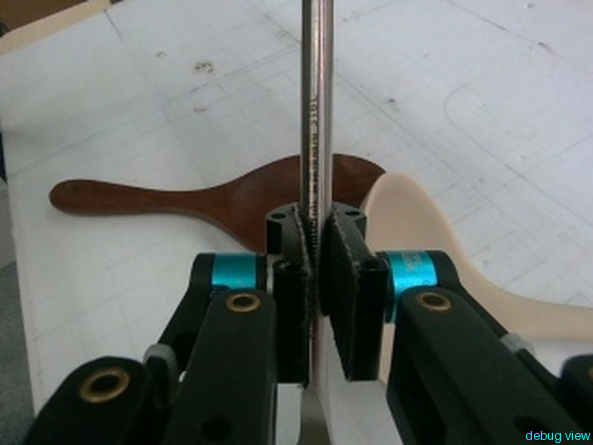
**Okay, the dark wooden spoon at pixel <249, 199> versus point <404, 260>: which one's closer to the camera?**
point <404, 260>

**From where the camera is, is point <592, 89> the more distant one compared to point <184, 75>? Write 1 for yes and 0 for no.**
0

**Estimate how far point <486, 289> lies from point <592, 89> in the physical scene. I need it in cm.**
17.3 cm

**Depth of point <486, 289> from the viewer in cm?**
18.0 cm

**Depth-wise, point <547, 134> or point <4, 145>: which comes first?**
point <547, 134>

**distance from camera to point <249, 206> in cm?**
22.3 cm

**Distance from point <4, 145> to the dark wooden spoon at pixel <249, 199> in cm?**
22.1 cm

